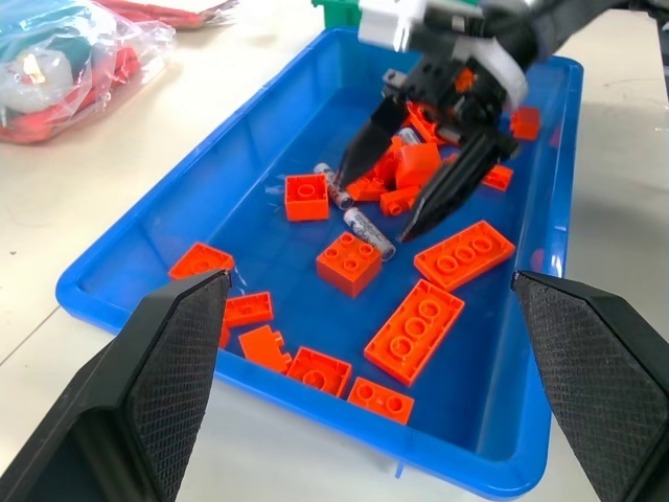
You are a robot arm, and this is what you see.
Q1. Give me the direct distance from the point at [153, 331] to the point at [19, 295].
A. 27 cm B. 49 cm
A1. A

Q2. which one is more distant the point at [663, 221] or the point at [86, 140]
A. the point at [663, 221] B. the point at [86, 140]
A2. B

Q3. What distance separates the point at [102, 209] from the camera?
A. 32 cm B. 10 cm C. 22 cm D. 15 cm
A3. A

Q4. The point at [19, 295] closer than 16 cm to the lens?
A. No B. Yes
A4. A

